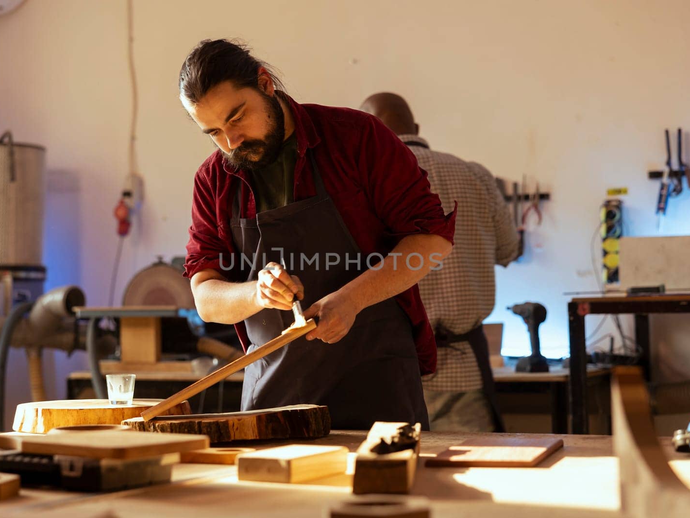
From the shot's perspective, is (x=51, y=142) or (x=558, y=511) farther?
(x=51, y=142)

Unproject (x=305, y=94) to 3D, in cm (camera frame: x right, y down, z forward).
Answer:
(-24, -99, 493)

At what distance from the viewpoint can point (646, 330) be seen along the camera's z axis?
4253mm

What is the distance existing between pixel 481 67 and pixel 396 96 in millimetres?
1446

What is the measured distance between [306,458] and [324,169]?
3.12ft

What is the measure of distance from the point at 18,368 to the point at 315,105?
3.73 meters

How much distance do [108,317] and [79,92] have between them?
6.21ft

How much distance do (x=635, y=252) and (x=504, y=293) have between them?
967 millimetres

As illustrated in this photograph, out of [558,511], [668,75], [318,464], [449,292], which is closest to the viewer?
[558,511]

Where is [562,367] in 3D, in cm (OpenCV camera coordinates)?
(104, 52, 398)

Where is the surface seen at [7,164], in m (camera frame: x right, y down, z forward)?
(-1.95, -0.54, 4.73)

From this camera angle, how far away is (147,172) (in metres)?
5.20

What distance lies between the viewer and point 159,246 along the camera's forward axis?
5.13 metres

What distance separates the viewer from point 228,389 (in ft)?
13.3

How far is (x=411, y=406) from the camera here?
1826mm

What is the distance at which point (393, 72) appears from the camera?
4.74 m

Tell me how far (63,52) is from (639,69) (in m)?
3.59

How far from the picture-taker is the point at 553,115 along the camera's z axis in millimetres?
4452

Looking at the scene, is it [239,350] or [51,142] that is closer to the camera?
[239,350]

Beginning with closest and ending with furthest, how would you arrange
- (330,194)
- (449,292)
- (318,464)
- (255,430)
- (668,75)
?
1. (318,464)
2. (255,430)
3. (330,194)
4. (449,292)
5. (668,75)

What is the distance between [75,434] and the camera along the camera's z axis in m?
1.12

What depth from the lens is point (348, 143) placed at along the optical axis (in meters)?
1.94

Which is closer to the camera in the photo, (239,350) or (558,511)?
(558,511)
